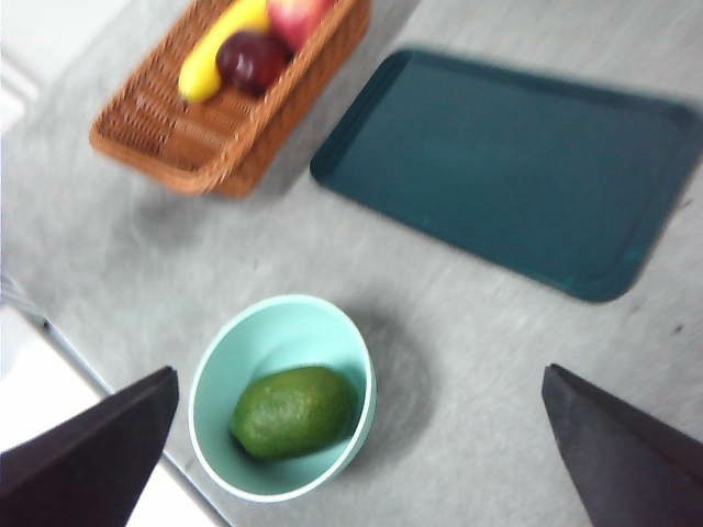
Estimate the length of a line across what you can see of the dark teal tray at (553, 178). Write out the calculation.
Actual span ~ 26.5 cm
Opposite edges: (363, 89), (666, 216)
Apparent span = sqrt((666 - 363)**2 + (216 - 89)**2) = 329 px
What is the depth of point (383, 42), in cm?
47.8
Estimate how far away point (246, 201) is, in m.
0.448
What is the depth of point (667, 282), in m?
0.297
